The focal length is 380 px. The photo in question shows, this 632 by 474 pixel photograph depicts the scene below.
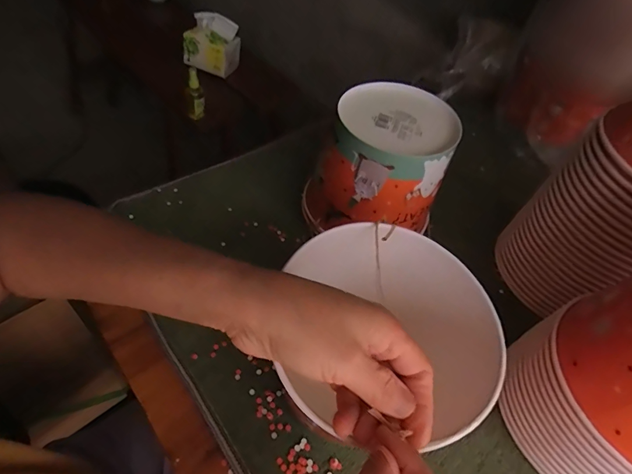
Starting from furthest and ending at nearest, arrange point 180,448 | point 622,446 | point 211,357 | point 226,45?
point 226,45, point 211,357, point 180,448, point 622,446

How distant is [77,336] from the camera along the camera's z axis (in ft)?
1.57

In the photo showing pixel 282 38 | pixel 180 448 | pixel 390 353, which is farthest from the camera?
pixel 282 38

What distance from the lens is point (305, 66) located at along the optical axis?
1.32m

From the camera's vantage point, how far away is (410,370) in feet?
0.74

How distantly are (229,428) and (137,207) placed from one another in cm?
28.7

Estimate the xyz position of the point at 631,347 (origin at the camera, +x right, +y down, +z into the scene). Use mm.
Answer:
(210, 74, 279)

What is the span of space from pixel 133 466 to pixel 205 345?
7.58 inches

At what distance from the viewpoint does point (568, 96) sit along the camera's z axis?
58.7 cm

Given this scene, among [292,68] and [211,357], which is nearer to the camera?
[211,357]

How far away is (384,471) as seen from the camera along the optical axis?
0.20 metres

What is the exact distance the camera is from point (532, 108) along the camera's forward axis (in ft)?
2.00

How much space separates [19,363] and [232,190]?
0.34 metres

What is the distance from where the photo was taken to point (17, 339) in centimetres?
41.0

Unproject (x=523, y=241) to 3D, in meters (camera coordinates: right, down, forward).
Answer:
(0.236, 0.006, 0.466)

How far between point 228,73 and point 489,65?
0.67m

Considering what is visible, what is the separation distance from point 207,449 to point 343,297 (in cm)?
22.1

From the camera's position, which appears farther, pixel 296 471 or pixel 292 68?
pixel 292 68

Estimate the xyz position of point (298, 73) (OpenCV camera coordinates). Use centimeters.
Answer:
(-6.6, -57.3, 132.7)

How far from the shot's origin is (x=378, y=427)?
22.0cm

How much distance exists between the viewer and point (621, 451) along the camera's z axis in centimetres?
29.1

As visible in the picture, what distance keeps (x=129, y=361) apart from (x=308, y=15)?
1.23 metres

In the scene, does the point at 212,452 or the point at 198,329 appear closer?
the point at 212,452
